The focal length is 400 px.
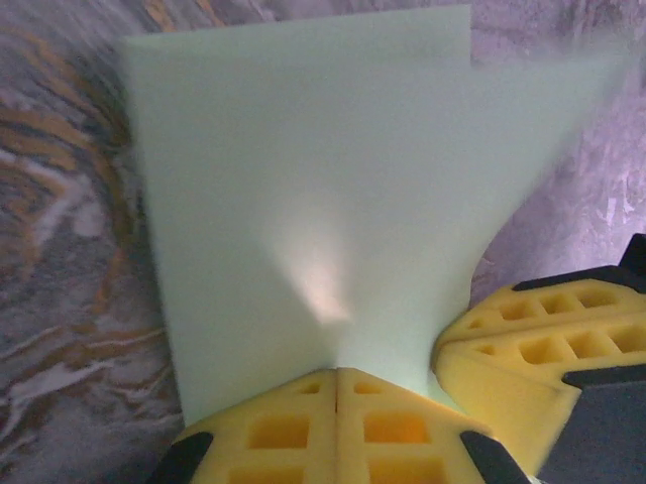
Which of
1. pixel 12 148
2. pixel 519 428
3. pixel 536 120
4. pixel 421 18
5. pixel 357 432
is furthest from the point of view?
pixel 536 120

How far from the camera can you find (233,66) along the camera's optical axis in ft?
0.193

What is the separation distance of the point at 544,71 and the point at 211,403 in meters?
0.152

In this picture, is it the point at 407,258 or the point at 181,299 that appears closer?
the point at 181,299

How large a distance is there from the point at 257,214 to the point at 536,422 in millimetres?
93

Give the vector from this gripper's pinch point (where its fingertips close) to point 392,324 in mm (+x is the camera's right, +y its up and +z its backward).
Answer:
(16, 13, -15)

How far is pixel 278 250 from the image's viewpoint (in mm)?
73

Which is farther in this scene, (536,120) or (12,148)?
(536,120)

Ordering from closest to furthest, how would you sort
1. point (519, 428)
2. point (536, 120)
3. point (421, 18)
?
point (421, 18) < point (519, 428) < point (536, 120)

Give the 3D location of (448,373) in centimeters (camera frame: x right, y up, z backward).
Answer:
(3.8, -4.1, -12.4)

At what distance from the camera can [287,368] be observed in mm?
83

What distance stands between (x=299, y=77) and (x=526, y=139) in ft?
0.358

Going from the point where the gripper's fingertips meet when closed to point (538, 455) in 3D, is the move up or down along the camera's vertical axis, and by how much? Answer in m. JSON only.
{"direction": "down", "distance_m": 0.023}

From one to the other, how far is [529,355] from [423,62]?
0.089 meters

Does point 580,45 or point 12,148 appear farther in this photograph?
point 580,45

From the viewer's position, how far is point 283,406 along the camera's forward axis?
0.072 meters

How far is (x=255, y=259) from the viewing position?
0.231ft

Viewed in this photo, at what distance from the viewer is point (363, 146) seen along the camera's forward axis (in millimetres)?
83

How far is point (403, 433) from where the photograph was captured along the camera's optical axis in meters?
0.072

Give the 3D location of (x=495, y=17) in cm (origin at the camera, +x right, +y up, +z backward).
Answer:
(4.7, 6.3, -10.9)

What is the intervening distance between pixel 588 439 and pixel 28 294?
127mm

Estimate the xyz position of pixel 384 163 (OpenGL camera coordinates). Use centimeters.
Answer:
(1.3, 1.8, -8.9)

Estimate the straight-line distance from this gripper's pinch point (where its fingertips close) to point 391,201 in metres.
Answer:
0.047

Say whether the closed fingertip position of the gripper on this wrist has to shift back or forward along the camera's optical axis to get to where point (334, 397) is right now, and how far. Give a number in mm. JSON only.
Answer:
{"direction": "back", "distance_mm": 18}

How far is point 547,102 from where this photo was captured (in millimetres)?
151

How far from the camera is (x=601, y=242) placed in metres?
0.289
